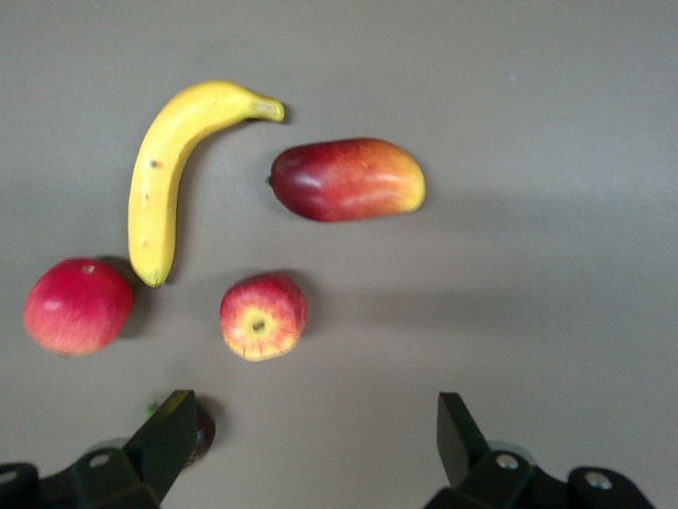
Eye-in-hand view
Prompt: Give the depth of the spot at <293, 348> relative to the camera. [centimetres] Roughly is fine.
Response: 39

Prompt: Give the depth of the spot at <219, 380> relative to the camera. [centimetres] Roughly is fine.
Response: 40

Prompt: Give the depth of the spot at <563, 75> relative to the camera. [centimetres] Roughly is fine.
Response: 34

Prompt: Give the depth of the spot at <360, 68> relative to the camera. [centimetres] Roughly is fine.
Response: 34

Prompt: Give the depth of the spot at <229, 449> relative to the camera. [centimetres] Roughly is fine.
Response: 41

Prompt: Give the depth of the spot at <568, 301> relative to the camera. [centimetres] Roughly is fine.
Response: 37

